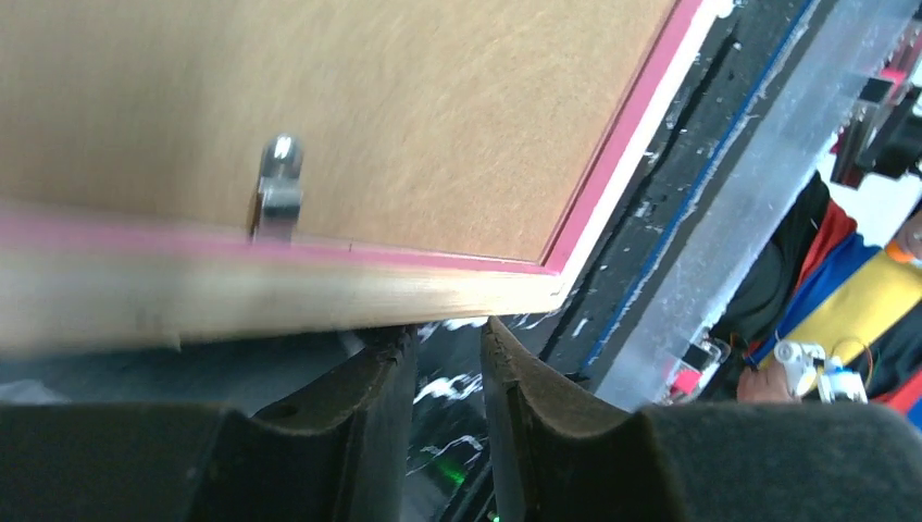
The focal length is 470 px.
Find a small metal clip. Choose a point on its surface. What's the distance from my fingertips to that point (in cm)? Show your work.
Where the fingertips would meet: at (445, 321), depth ≈ 14.9 cm
Small metal clip: at (279, 195), depth ≈ 8.7 cm
Forward = object depth − fingertip depth = 8.7 − 14.9 = -6.2 cm
Right of the fingertips ≈ -3.0 cm
Down from the fingertips ≈ -3.1 cm
Total distance = √(forward² + right² + down²) = √((-6.2)² + (-3.0)² + (-3.1)²) = 7.6 cm
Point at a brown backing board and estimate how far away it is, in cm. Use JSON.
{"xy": [446, 98], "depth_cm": 10.5}
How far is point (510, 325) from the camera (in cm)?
20.7
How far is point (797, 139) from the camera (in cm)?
46.5
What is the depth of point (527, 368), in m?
0.097
